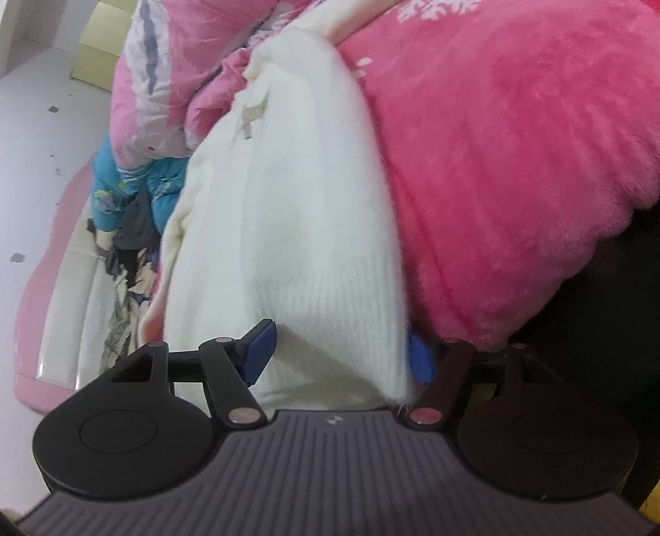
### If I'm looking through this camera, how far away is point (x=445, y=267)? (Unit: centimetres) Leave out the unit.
11.4

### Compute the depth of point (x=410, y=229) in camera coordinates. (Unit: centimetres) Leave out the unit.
12.6

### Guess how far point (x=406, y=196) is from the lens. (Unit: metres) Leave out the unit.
0.132

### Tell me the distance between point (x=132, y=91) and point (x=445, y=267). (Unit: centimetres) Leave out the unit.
75.5

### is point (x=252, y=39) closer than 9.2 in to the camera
No.

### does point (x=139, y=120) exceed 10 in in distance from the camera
Yes.

